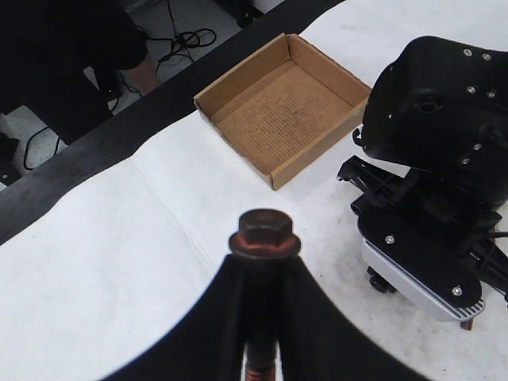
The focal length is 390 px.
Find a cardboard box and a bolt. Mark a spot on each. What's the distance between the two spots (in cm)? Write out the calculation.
Cardboard box: pixel (282, 110), depth ~ 50.0 cm
Bolt: pixel (263, 234), depth ~ 10.4 cm
Difference across the image ~ 10.2 cm
Depth difference = 50.0 - 10.4 = 39.6 cm
Total distance = sqrt(difference across the image**2 + depth difference**2) = sqrt(10.2**2 + 39.6**2) = 40.9 cm
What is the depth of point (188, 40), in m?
1.638
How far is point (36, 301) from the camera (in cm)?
42.6
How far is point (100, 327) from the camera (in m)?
0.402
